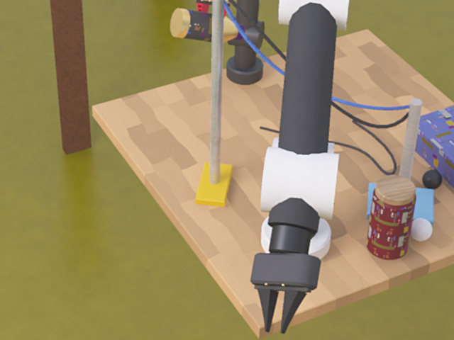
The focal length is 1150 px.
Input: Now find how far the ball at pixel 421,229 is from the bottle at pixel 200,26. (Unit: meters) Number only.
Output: 0.56
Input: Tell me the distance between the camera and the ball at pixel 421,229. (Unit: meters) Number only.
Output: 2.13
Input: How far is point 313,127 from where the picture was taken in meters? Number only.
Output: 1.71
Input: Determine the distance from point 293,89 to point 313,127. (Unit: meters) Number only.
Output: 0.07
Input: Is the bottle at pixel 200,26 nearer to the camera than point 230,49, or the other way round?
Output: bottle at pixel 200,26
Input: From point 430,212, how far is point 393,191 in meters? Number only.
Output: 0.19
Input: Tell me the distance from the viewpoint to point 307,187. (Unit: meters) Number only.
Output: 1.67
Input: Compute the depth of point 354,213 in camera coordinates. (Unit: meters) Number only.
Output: 2.22
